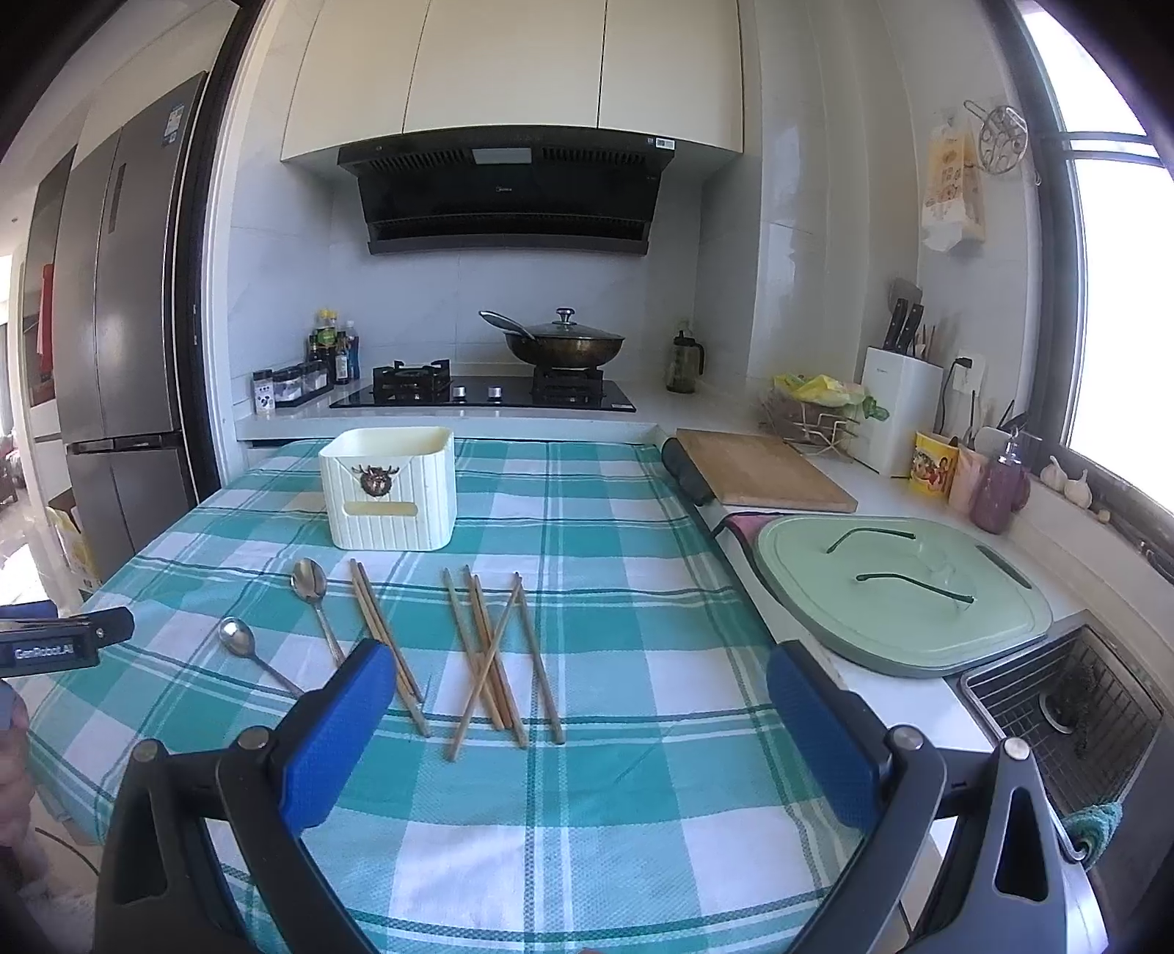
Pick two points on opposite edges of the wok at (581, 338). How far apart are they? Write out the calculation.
Real span ≈ 29.9 cm
Endpoints: (505, 338), (623, 338)
Span in the image = 623 - 505 = 118 px
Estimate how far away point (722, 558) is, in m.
0.548
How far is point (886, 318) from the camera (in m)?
0.770
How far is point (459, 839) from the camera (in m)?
0.217
